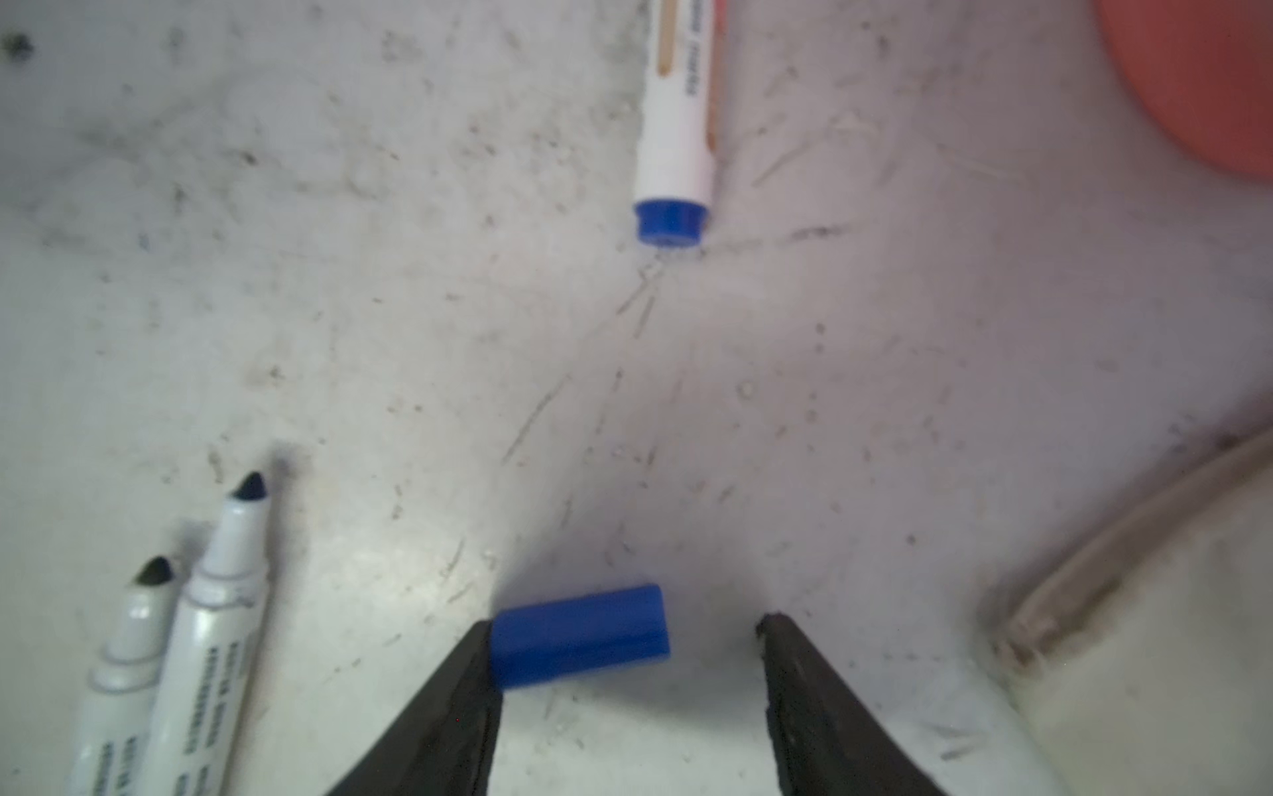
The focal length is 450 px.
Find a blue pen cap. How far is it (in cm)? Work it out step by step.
Pixel: (581, 635)
Opposite edges: (491, 654), (666, 617)
Apparent size = sqrt((666 - 491)^2 + (654 - 617)^2) = 179 px
True size ≈ 3.4 cm
Distance = focal length * true size / apparent size = 450 * 3.4 / 179 = 8.5 cm
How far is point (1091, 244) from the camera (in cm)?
8.8
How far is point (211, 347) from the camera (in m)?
0.09
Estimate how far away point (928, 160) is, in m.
0.09
